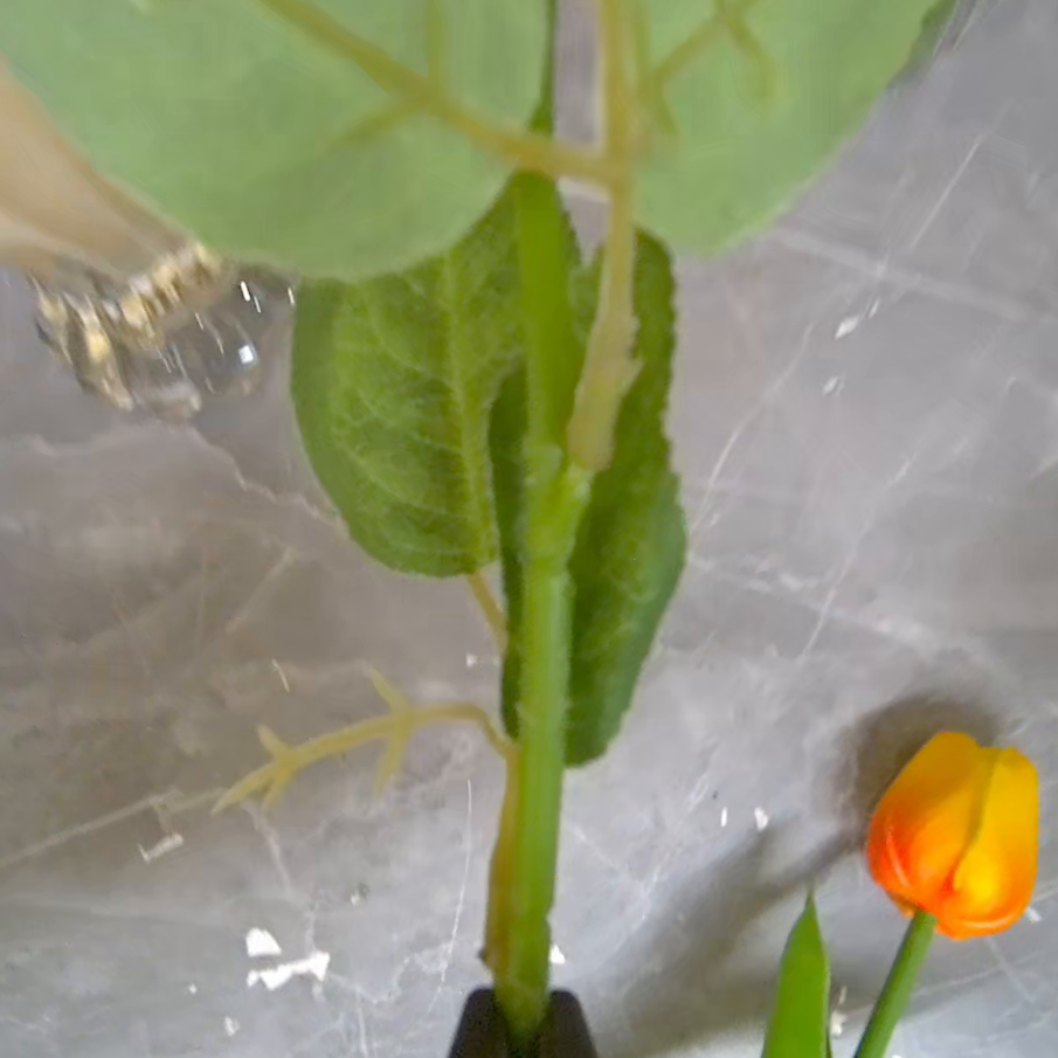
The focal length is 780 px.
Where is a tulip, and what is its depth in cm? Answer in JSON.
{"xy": [959, 813], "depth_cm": 18.2}
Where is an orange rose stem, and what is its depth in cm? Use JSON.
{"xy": [889, 1008], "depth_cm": 18.9}
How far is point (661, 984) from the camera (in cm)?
20.5
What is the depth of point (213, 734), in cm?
22.8
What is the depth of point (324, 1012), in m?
0.213
